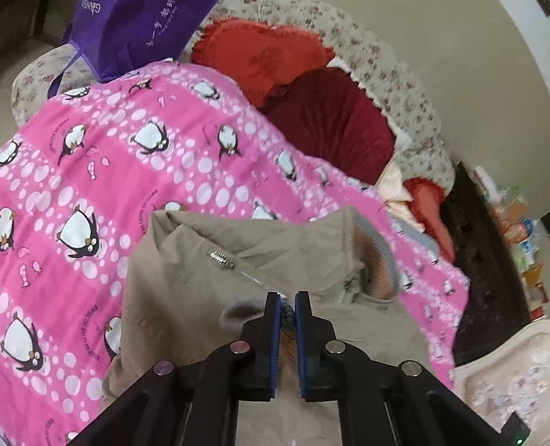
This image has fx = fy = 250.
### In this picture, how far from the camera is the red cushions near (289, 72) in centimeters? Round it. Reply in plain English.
I'd say 64 centimetres.

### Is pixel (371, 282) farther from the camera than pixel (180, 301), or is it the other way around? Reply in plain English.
Pixel (371, 282) is deeper.

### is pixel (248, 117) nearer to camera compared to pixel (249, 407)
no

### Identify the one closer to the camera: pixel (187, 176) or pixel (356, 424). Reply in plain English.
It's pixel (356, 424).

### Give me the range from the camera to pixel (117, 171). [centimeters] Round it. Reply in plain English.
23 centimetres, roughly.

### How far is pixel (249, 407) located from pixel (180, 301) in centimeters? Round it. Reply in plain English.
About 13 centimetres.

